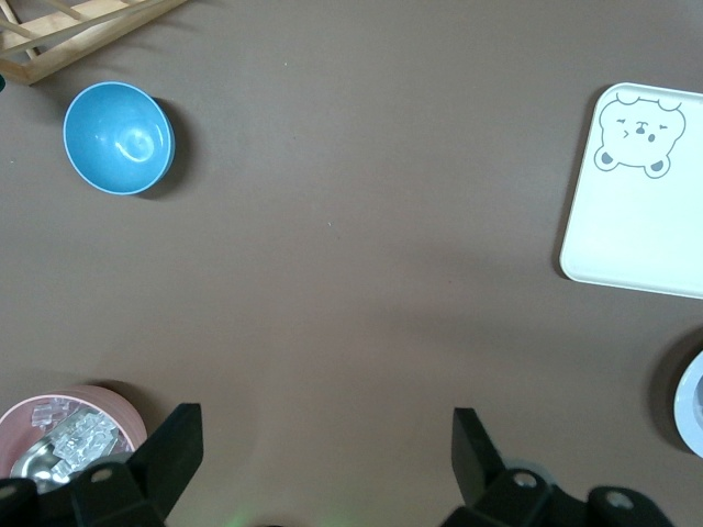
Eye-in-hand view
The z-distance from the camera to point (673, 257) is 59.5 cm.
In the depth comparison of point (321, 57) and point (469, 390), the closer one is point (321, 57).
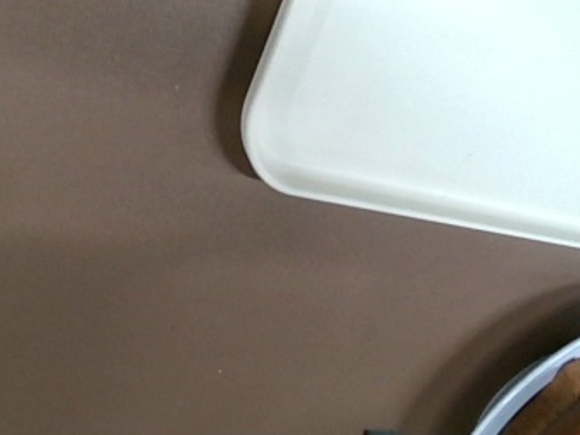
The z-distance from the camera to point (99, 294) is 27.1 cm.
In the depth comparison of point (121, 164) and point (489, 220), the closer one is point (121, 164).
